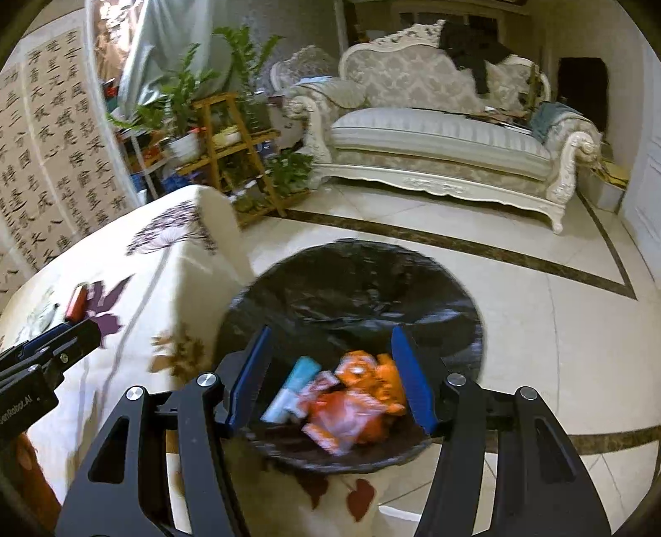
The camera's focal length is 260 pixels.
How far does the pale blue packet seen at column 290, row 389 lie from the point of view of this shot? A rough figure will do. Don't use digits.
Two hundred forty-two millimetres.
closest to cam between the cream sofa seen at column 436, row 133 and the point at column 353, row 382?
The point at column 353, row 382.
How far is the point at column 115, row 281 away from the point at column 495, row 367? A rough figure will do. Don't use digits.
Nine hundred forty-two millimetres.
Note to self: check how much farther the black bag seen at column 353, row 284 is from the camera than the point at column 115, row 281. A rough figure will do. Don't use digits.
One hundred thirty-four millimetres.
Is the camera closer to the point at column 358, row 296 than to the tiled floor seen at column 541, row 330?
Yes.
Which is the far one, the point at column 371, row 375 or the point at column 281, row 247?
The point at column 281, row 247.
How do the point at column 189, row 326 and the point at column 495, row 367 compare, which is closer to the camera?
The point at column 189, row 326.
